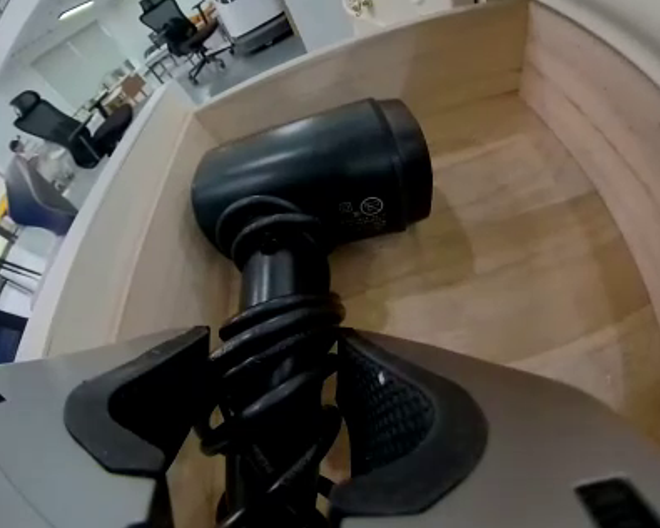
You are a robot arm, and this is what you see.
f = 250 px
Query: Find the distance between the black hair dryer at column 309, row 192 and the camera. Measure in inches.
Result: 4.3 in
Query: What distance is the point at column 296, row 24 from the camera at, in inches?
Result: 33.5 in
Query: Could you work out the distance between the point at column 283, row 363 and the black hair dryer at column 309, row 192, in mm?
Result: 72 mm
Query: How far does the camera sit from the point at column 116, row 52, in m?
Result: 2.400 m
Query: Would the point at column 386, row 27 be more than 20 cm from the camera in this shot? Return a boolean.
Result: False
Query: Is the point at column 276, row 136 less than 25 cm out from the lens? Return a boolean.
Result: True
